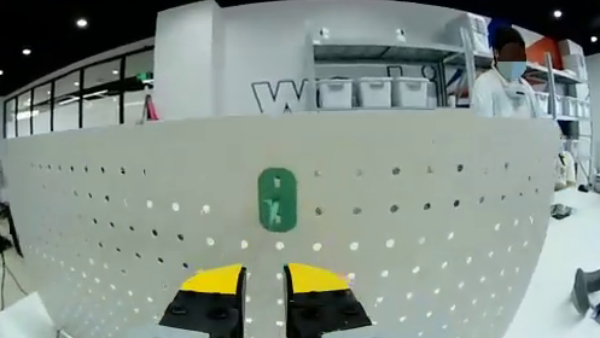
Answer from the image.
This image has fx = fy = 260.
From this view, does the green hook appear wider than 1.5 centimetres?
Yes

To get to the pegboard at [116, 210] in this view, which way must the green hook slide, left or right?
Left

